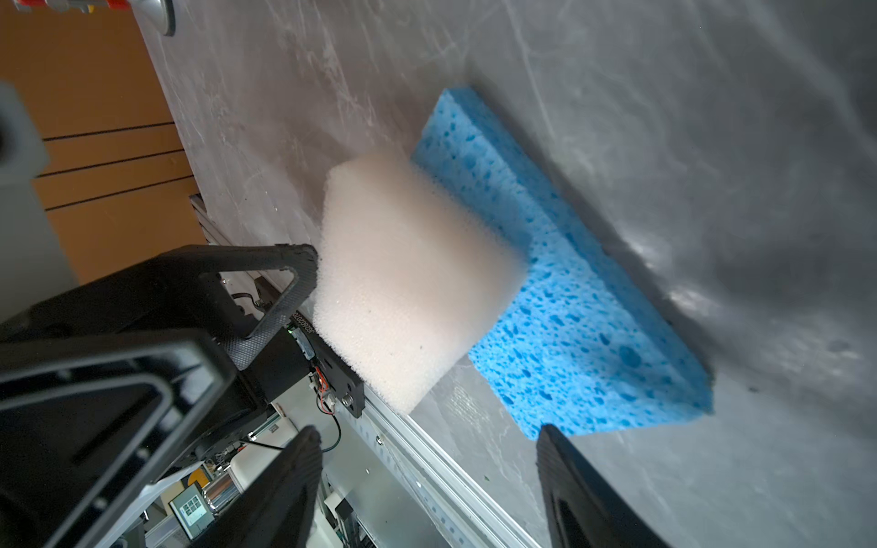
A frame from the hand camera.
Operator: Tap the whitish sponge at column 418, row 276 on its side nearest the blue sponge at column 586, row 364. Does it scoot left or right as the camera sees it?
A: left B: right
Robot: A
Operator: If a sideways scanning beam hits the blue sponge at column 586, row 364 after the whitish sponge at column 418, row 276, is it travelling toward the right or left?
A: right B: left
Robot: A
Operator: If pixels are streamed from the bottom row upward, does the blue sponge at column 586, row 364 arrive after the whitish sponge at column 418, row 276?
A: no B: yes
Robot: A
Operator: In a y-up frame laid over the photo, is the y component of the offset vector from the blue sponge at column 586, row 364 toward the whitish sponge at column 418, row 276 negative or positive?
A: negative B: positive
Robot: B
